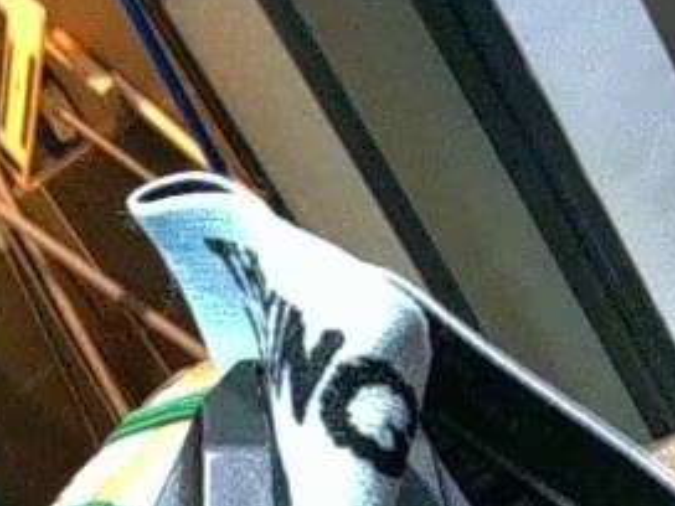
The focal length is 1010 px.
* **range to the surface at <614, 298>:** 43.0 inches
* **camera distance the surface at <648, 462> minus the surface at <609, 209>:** -38.5 inches
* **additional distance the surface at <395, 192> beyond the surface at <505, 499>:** 34.0 inches
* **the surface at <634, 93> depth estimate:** 44.1 inches
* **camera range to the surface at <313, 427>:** 2.9 inches
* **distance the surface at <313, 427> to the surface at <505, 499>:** 1.7 inches
